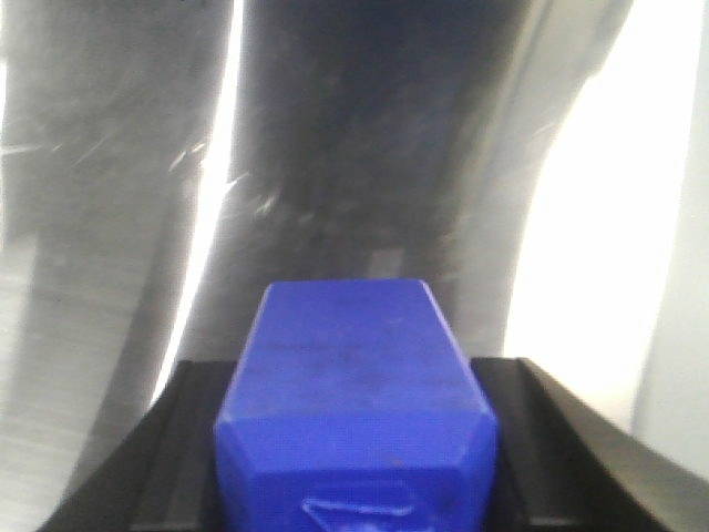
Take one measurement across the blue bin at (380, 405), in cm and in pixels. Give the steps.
Physical size ≈ 3.8 cm
Edge pixels: (223, 405), (489, 405)
Size in the image = 489 - 223 = 266 px
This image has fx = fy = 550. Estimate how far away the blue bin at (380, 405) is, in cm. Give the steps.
Distance from the camera = focal length × physical size / size in the image = 550 × 3.8 / 266 = 7.9 cm
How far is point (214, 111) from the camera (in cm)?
26.2
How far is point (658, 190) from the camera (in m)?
0.258
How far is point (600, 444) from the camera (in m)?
0.075
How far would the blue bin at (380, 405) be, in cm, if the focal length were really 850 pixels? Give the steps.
Distance from the camera = focal length × physical size / size in the image = 850 × 3.8 / 266 = 12.1 cm
